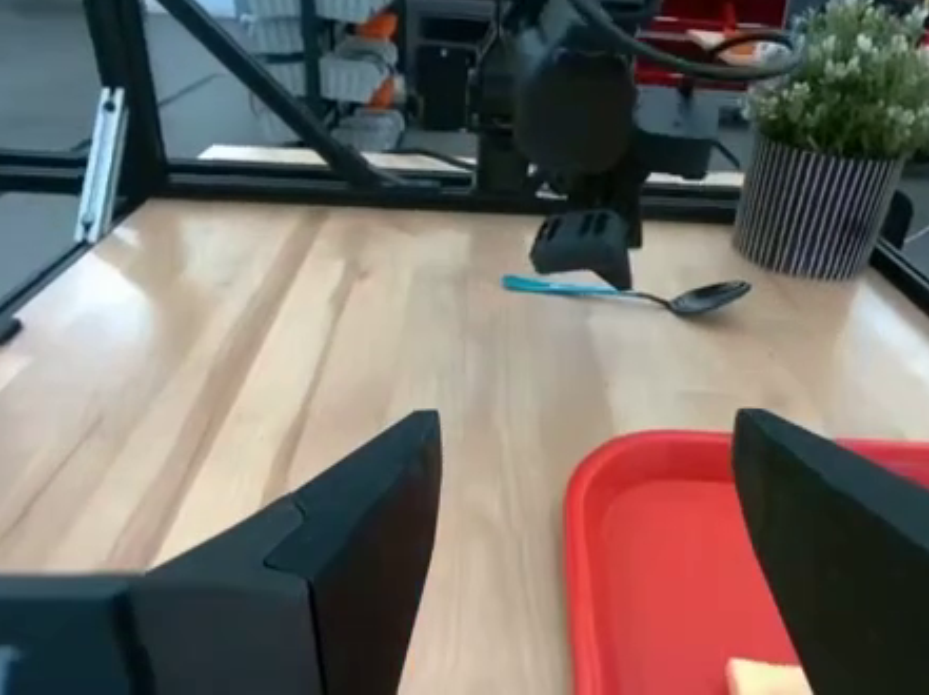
(1) After a left-right mirror of this image, would the spoon at (700, 302) sit in the right or left half?
Solution: left
(2) If this photo were rotated 180 degrees, would the tray at (673, 611) end up left of centre?
Solution: yes
(3) If you counted objects on each side of the photo's vertical midline, which side's count, right or left, would include the tray at (673, 611)?
Solution: right
(4) Would the spoon at (700, 302) mostly fit inside a crop of the image's left half?
Solution: no
